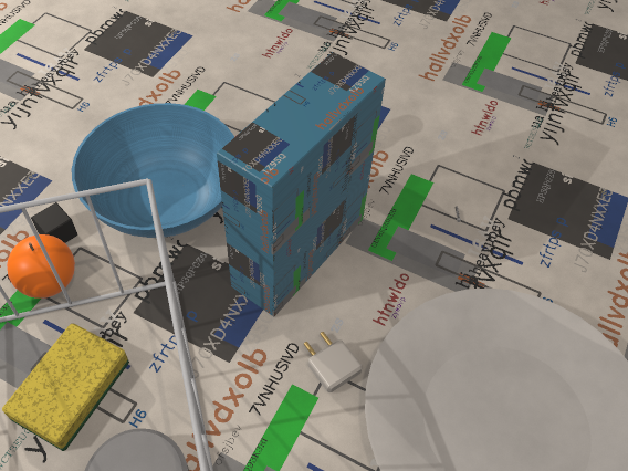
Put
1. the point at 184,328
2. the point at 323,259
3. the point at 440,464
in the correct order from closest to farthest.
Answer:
the point at 440,464
the point at 184,328
the point at 323,259

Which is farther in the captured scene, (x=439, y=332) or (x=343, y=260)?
(x=343, y=260)

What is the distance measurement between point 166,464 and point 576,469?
34.7cm

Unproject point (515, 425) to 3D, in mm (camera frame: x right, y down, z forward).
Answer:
(179, 168, 619)

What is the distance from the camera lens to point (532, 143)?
824 millimetres

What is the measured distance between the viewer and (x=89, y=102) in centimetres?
83.6

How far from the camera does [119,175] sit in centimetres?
75.4

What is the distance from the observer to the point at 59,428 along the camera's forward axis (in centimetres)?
57.7

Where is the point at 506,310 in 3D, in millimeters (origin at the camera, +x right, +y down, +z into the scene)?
(187, 72, 673)

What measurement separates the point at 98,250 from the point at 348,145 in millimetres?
297

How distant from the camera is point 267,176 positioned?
51.5 cm

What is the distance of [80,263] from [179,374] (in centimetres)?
16.7

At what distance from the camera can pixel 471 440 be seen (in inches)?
23.97

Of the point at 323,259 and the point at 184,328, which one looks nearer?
the point at 184,328

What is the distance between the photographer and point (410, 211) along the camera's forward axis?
0.757m

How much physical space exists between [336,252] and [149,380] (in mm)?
230

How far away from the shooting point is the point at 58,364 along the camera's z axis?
24.04 inches
